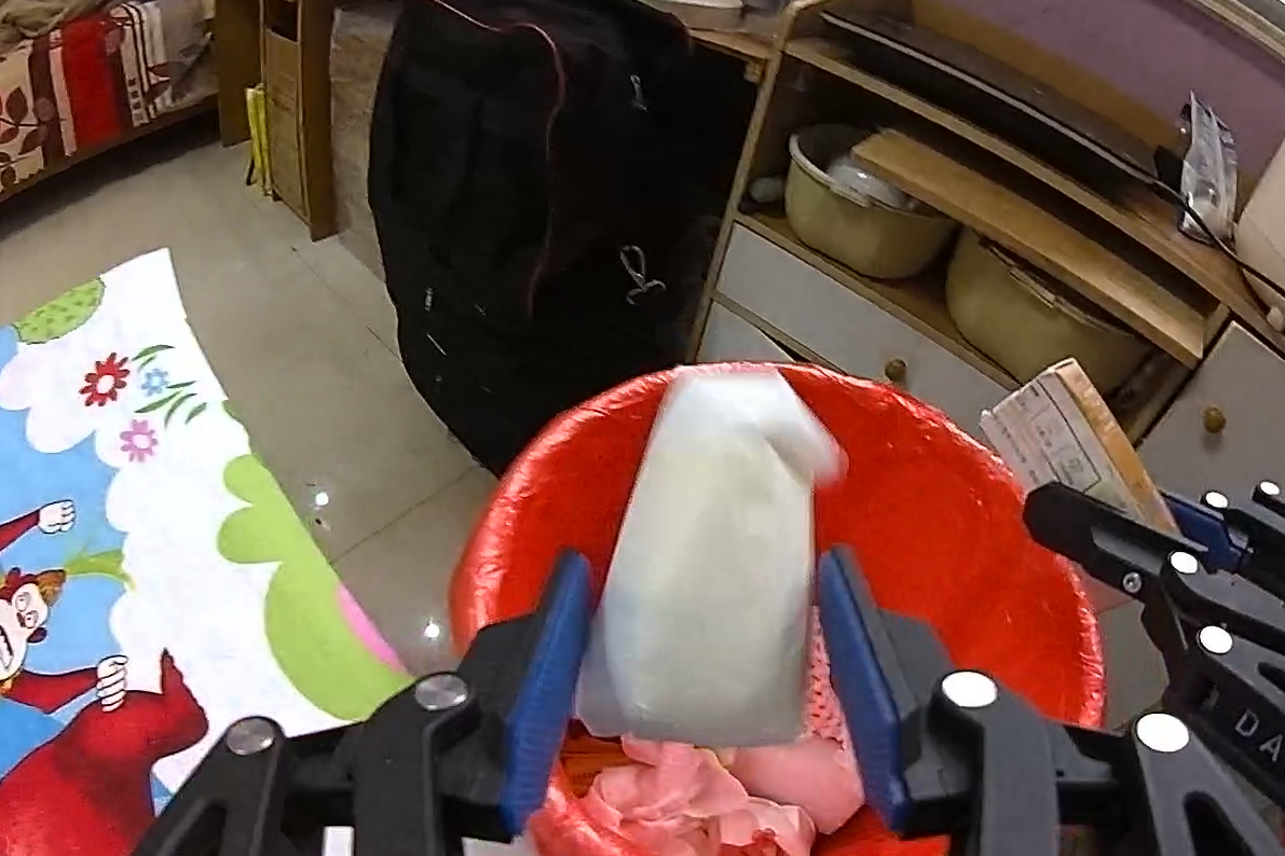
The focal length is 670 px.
Does sliding the red-lined trash bin at column 927, row 509 across to the white packet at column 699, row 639 bring it closer to the camera or take it farther from the camera? closer
In the photo, does the white packet lie right or left of the red-lined trash bin at column 927, row 509? left
Based on the photo, is the white packet narrow enough to grip with fingers that open to 3 in? yes
